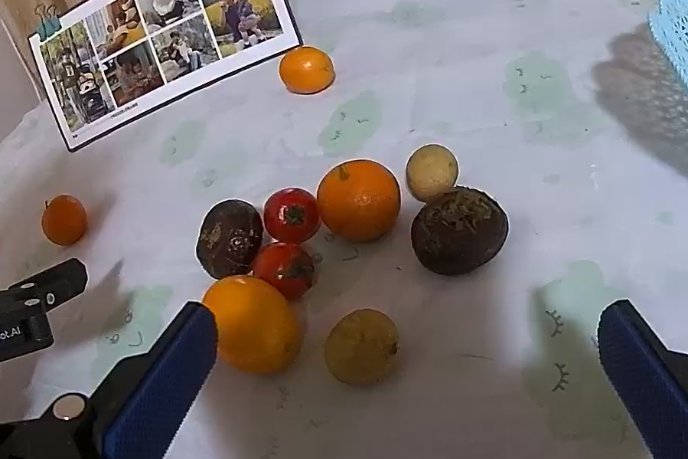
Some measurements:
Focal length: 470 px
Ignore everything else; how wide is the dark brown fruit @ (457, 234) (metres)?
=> 0.039
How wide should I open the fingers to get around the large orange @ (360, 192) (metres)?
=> 0.038
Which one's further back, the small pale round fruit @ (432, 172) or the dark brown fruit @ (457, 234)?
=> small pale round fruit
